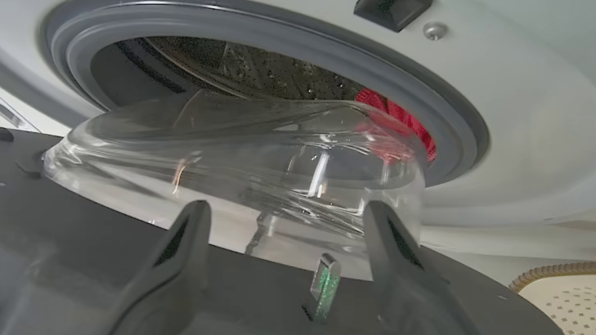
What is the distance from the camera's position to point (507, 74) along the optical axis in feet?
0.582

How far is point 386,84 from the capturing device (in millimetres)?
205

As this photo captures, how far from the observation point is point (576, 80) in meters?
0.164

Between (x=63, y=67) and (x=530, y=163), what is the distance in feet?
1.144

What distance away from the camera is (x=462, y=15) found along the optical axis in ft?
0.479

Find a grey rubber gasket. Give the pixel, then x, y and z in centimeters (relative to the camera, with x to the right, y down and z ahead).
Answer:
(259, 13), at (-1.8, -6.9, 18.0)

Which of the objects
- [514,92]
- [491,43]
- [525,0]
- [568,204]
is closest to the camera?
[525,0]

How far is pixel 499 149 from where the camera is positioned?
0.268 metres

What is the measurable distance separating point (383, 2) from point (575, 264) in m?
0.382

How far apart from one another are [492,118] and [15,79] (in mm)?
383

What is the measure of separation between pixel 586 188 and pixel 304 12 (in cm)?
22.9

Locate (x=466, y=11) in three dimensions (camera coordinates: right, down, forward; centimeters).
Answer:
(5.8, -5.4, 14.3)

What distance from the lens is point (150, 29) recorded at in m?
0.203

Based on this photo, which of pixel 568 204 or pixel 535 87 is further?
pixel 568 204

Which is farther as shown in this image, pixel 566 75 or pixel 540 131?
pixel 540 131

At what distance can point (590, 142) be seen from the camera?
8.56 inches

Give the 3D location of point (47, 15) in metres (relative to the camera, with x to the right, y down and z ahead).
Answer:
(-0.146, -0.089, 0.225)

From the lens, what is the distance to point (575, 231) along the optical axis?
36.1 centimetres
